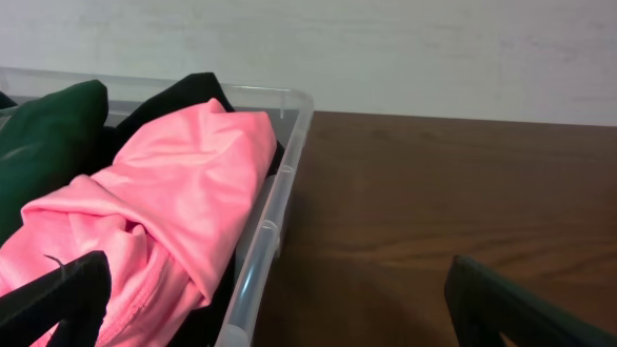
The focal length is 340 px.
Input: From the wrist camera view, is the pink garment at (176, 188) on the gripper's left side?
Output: Yes
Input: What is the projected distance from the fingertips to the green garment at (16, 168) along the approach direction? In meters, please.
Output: 0.115 meters
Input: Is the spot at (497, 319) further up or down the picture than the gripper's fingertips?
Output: Down
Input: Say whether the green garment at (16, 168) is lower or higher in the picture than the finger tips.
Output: Higher
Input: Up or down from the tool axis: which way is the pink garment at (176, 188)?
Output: Down
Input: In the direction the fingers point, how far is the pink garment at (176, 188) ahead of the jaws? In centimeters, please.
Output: 11.6 centimeters
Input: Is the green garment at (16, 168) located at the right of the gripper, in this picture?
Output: No
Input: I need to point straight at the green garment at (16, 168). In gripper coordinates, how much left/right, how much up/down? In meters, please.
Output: Left: 0.163 meters / down: 0.023 meters
